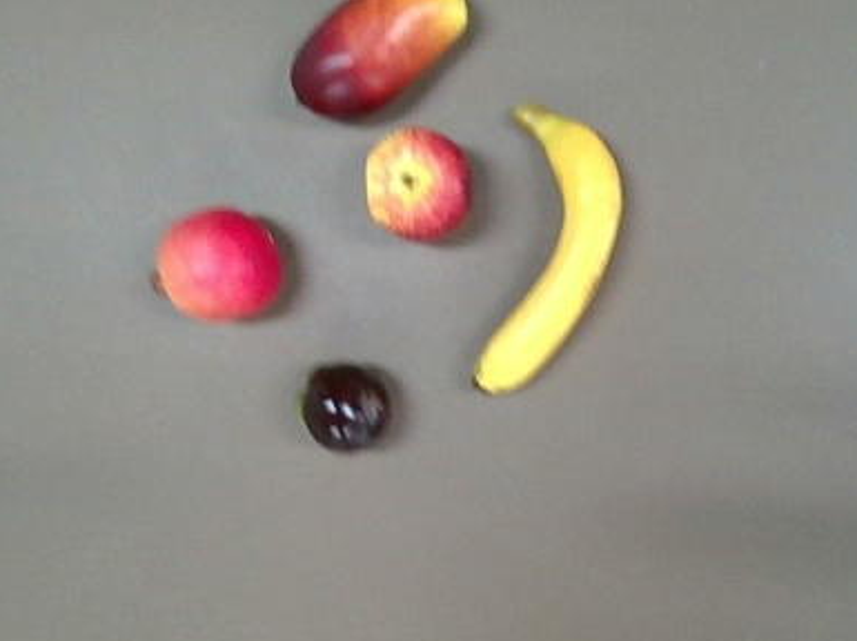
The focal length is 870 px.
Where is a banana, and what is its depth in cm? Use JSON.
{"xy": [542, 321], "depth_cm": 55.7}
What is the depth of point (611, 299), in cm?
58.7
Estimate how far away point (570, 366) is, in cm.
59.6
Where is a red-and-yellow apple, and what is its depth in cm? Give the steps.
Pixel: (419, 172)
Edges: (418, 127), (418, 239)
Size in the image = 239 - 127 = 112 px
Actual size ≈ 6.8 cm
Distance = focal length · actual size / size in the image = 870 · 6.8 / 112 = 52.8 cm
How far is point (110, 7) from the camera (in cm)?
60.1
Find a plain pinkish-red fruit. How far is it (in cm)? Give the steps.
Pixel: (217, 261)
Edges: (156, 263), (281, 263)
Size in the image = 281 - 156 = 125 px
Actual size ≈ 8.0 cm
Distance = focal length · actual size / size in the image = 870 · 8.0 / 125 = 55.7 cm
